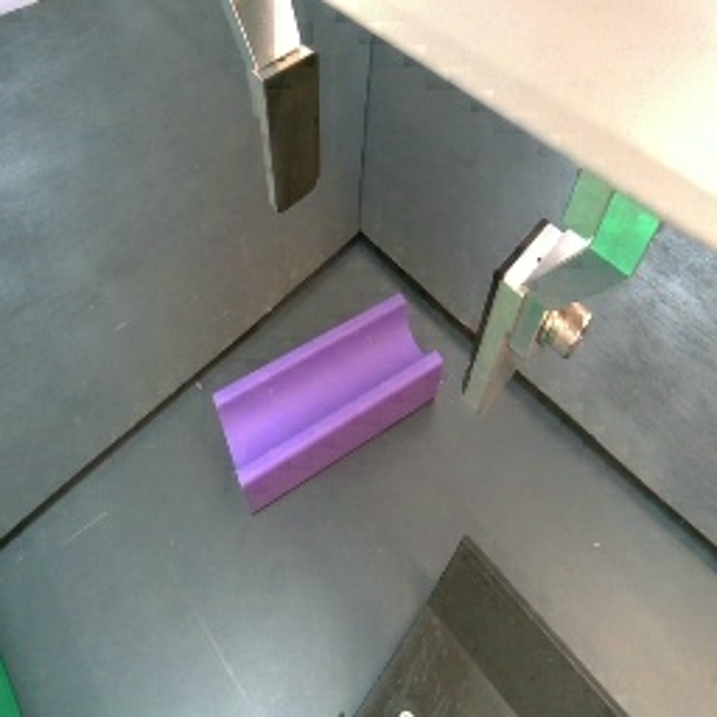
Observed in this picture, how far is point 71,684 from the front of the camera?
245mm

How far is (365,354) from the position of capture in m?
0.327

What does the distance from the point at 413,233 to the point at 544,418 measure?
157 millimetres

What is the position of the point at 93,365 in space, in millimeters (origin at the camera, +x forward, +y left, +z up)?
(298, 175, -2)

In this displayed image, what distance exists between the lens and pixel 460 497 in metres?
0.299

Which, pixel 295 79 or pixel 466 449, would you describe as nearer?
pixel 295 79

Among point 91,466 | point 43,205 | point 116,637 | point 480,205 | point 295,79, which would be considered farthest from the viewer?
point 480,205

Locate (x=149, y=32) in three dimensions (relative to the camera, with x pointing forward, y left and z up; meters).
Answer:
(0.307, 0.141, 0.175)

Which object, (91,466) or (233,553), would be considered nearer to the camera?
(233,553)

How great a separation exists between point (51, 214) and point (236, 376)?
14.6 centimetres

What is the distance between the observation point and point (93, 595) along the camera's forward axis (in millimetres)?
267

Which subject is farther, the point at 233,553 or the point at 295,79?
the point at 233,553

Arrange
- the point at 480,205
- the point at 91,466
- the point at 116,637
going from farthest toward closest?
the point at 480,205 → the point at 91,466 → the point at 116,637

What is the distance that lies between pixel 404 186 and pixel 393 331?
0.367ft

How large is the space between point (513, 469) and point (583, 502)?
0.158 ft

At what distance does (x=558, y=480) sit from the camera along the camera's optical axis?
1.002ft

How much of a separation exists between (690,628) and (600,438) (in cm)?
9.6

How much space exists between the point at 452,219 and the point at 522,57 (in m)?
0.309

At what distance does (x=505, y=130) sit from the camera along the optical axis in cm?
34.2

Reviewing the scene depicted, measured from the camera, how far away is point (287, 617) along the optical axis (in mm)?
263

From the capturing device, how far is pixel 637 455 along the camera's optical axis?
296 mm

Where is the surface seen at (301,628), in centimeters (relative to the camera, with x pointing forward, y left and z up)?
(26.0, 2.9, -12.0)

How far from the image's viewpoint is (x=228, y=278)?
34.4 cm
